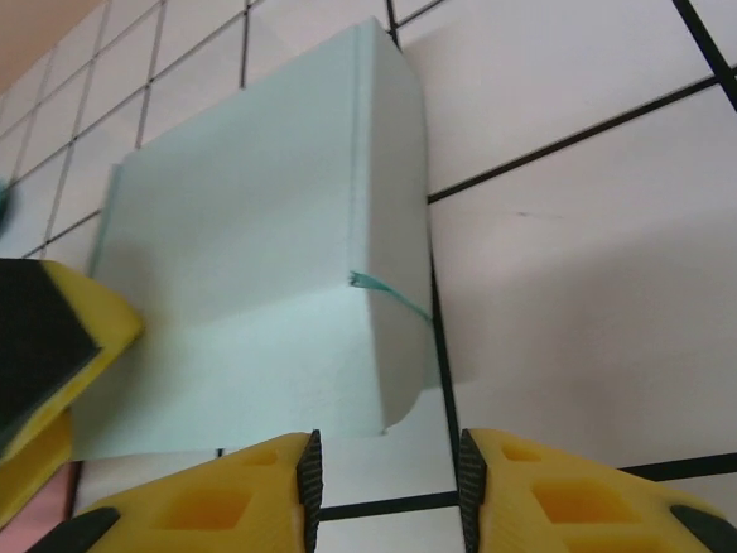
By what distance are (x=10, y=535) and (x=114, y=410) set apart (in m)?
0.129

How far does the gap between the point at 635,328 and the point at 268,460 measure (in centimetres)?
10.1

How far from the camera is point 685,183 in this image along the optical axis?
0.442 ft

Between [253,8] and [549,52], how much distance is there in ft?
0.721

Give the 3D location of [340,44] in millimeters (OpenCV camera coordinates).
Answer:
(-10, -81, 173)

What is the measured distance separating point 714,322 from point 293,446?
0.106m

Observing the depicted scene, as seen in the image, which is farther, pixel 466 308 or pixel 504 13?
pixel 504 13

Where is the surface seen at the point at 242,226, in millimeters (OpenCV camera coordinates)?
(-43, -17, 173)

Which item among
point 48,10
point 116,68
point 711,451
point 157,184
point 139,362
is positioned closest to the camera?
point 711,451

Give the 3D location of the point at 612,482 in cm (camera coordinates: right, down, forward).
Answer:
(3.4, 2.8, 6.8)

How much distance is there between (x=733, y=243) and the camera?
12.3 cm

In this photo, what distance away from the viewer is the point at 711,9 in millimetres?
148

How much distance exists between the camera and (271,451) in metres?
0.082

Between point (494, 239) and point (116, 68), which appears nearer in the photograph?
point (494, 239)

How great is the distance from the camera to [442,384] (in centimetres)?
15.4

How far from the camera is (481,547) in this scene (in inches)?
3.06

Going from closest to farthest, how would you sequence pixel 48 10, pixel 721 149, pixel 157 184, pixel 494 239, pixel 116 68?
pixel 721 149
pixel 494 239
pixel 157 184
pixel 116 68
pixel 48 10

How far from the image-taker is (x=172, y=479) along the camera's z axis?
0.237ft

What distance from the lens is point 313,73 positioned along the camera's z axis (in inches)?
6.89

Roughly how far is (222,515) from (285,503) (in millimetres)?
13

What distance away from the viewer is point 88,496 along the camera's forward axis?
0.765 feet

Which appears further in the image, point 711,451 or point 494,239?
point 494,239

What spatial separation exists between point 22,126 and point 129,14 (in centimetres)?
17.1
